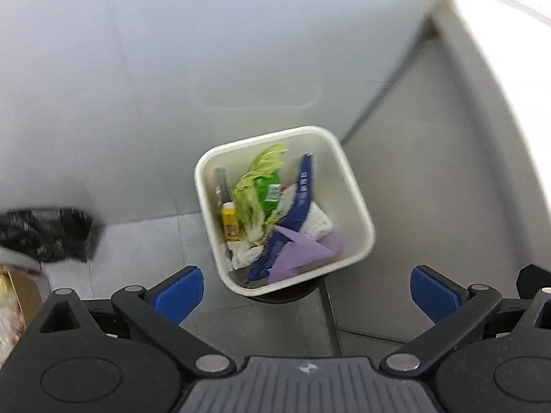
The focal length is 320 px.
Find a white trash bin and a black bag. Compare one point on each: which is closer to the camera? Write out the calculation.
White trash bin: at (337, 195), depth ~ 50.8 cm
Black bag: at (48, 234), depth ~ 56.1 cm
Comparison: 50.8 < 56.1
Answer: white trash bin
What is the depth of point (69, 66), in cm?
23.9
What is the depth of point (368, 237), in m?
0.436
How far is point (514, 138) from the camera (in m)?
0.236
